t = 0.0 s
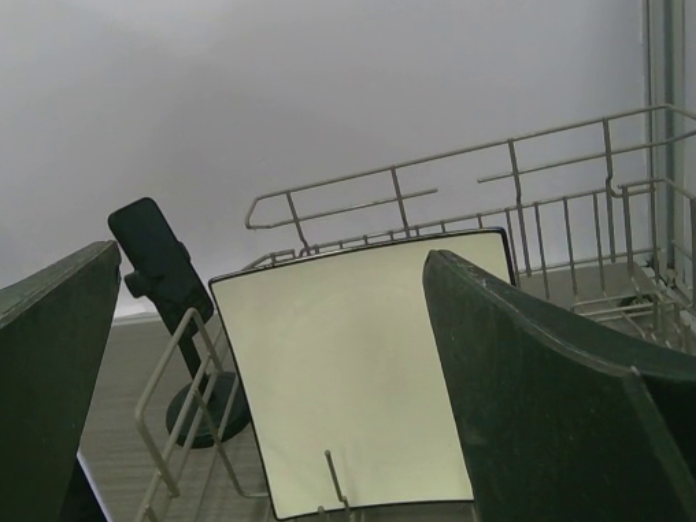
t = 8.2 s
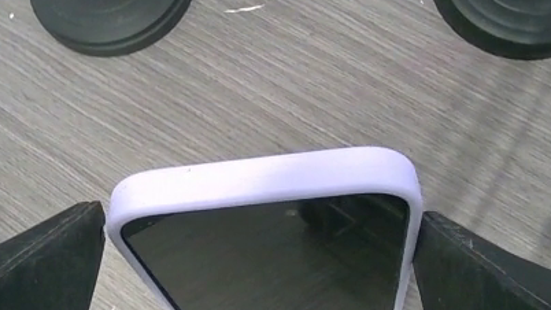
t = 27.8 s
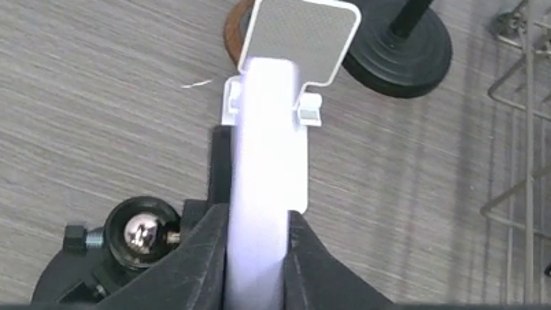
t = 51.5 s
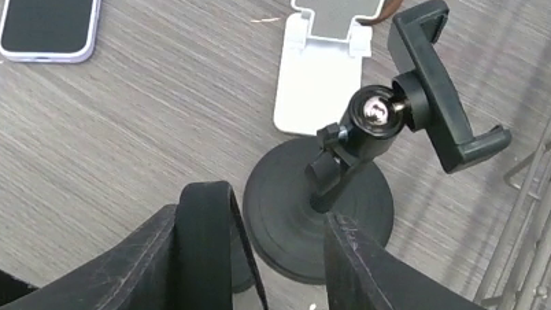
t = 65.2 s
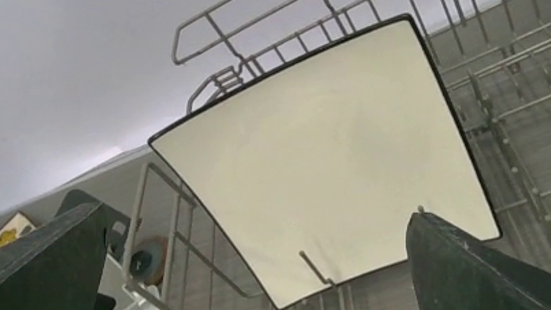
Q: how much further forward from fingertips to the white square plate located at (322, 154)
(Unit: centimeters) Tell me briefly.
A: Close to 18.9 centimeters.
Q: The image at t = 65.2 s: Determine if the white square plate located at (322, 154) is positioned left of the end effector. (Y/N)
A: N
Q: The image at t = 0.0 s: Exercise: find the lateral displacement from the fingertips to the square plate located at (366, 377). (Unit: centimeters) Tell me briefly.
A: Roughly 6.8 centimeters right.
